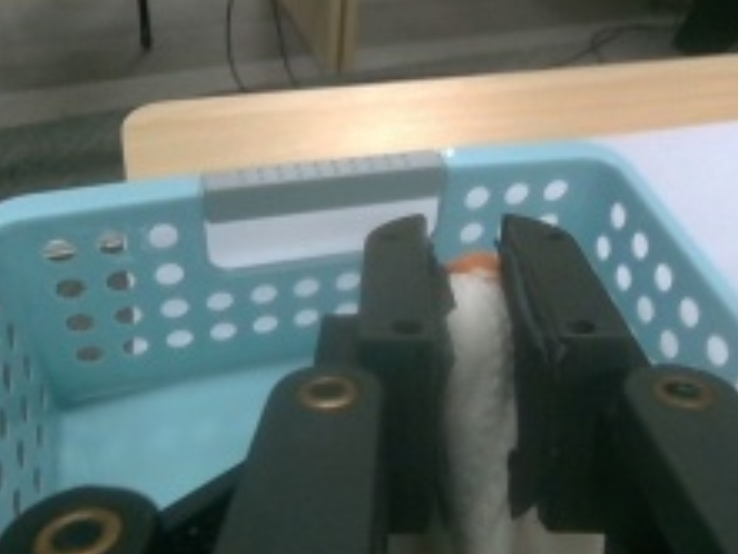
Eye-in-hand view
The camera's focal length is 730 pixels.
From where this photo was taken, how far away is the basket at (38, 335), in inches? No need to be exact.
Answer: The depth is 9 in.
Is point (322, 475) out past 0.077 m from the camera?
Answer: no
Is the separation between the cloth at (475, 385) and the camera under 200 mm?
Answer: yes
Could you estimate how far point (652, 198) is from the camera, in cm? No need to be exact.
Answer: Approximately 24 cm.
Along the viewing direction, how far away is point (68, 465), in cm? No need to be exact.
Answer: Its depth is about 24 cm.
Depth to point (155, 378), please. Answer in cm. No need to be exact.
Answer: It's roughly 26 cm from the lens.
